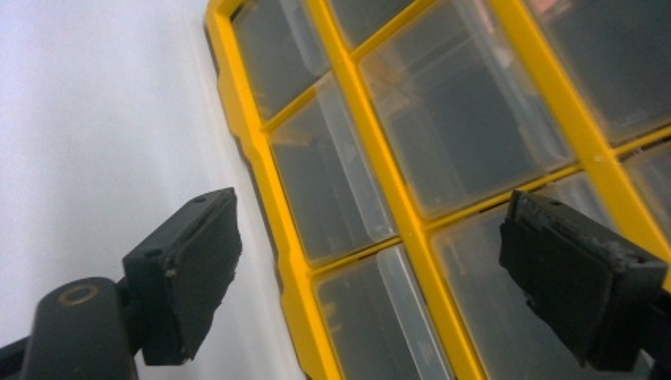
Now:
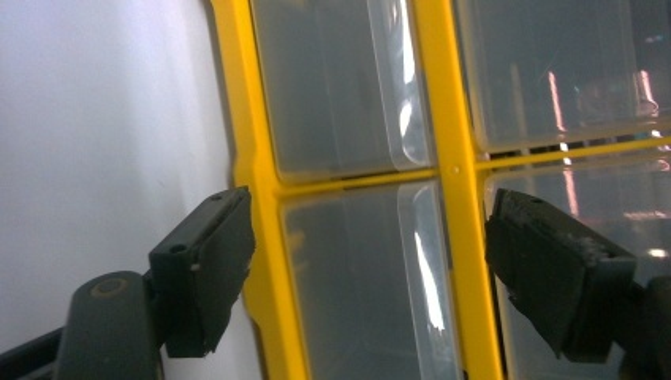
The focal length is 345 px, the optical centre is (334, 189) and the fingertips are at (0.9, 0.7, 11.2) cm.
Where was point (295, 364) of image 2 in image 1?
out of view
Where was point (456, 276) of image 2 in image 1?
[431, 309]
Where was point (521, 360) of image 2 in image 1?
[501, 379]
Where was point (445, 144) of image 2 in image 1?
[399, 219]
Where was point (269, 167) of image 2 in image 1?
[301, 257]
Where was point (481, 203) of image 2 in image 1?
[432, 254]
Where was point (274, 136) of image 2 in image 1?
[301, 237]
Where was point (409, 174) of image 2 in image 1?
[384, 243]
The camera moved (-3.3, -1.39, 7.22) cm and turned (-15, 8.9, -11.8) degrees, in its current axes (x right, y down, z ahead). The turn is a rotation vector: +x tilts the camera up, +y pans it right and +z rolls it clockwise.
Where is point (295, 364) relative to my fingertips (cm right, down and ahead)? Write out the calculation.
In image 1: out of view, so can't triangulate
Depth by eye ≈ 17.0 cm
Right of the camera = (x − centre x) × depth ÷ focal length = (295 − 334) × 17.0 ÷ 345 = -1.9 cm
Down from the camera = (y − centre y) × depth ÷ focal length = (364 − 189) × 17.0 ÷ 345 = 8.6 cm
From the fingertips = (right, down, depth) − fingertips = (-1.9, 8.6, 17.0) − (0.9, 0.7, 11.2) = (-2.8, 7.9, 5.8) cm
Between the fingers? no
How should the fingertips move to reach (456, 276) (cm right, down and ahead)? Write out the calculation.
In image 1: (431, 309)
Lens distortion: small
Corrected for the turn = (431, 309) rotated by (15, -8.9, 11.8) degrees = (356, 223)
Parallax in x = 356 − 456 = -100 px
Pixels from centre = 356 − 334 = 22 px
Depth = (focal length × move right − pixels from centre × move ahead) ÷ parallax = (345 × (-3.3) − 22 × 7.22) ÷ (-100) = (-1138.5 − 158.84) ÷ (-100) = -1297.34 ÷ (-100) = 13.0 cm
Right of the camera = (x − centre x) × depth ÷ focal length = (456 − 334) × 13.0 ÷ 345 = 4.6 cm
Down from the camera = (y − centre y) × depth ÷ focal length = (276 − 189) × 13.0 ÷ 345 = 3.3 cm
From the fingertips = (right, down, depth) − fingertips = (4.6, 3.3, 13.0) − (0.9, 0.7, 11.2) = (3.7, 2.6, 1.8) cm
Between the fingers? no
